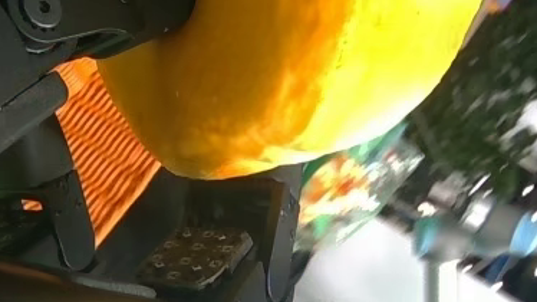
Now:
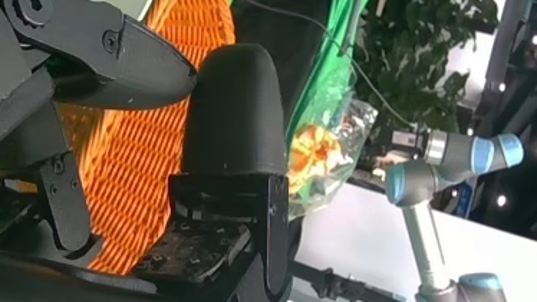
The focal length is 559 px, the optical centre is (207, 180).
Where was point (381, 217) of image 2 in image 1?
[403, 262]
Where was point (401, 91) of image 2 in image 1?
[465, 132]
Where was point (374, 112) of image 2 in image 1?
[418, 158]
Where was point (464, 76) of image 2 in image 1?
[535, 134]
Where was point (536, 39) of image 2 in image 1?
out of view
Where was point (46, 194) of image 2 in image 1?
moved
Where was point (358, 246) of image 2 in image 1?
[370, 287]
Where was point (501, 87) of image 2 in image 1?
out of view
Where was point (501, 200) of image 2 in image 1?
out of view
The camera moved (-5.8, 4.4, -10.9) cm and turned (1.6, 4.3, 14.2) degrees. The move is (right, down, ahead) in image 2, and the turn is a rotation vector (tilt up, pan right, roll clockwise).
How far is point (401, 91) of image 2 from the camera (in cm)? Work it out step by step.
Match in image 1: (465, 132)
Lens distortion: small
With the camera's turn undone = (465, 132) rotated by (-1.6, -4.3, -14.2) degrees = (398, 94)
Parallax in x = 398 - 401 = -3 px, too small to triangulate
Depth by eye ~ 426.0 cm
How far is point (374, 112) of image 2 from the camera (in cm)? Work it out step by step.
Match in image 1: (418, 158)
Lens distortion: small
With the camera's turn undone = (418, 158) rotated by (-1.6, -4.3, -14.2) degrees = (362, 129)
Parallax in y = 129 - 112 = 17 px
Pixels from centre = 129 - 180 = -51 px
Depth = (focal length * move down - pixels from centre * move ahead) / parallax = (559 * 4.4 - (-51) * (-10.9)) / 17 = (2459.6 - 555.9) / 17 = 1903.7 / 17 = 112.0 cm
